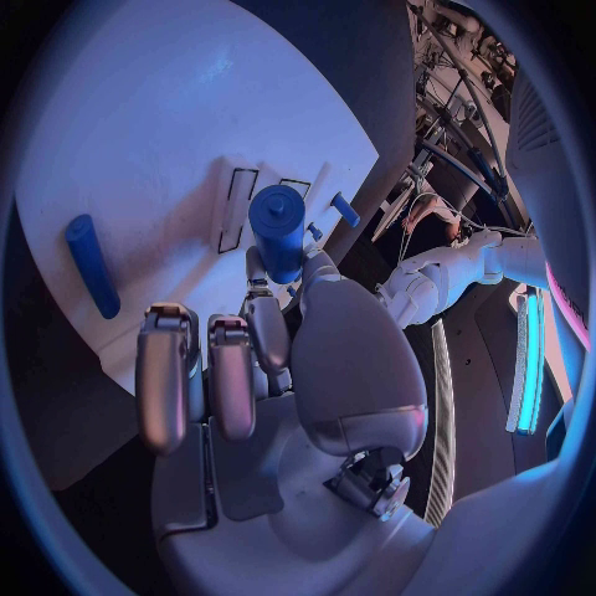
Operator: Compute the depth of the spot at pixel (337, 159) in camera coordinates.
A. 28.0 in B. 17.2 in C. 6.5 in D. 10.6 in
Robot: C.
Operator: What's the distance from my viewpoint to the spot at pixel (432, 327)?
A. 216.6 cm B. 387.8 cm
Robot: A.
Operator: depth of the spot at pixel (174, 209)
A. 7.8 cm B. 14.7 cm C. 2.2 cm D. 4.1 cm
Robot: A.
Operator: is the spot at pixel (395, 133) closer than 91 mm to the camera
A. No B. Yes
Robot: A.
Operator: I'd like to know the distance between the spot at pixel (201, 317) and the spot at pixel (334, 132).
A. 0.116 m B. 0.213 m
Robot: B.
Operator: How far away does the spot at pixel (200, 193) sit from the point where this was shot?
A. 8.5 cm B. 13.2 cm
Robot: A.
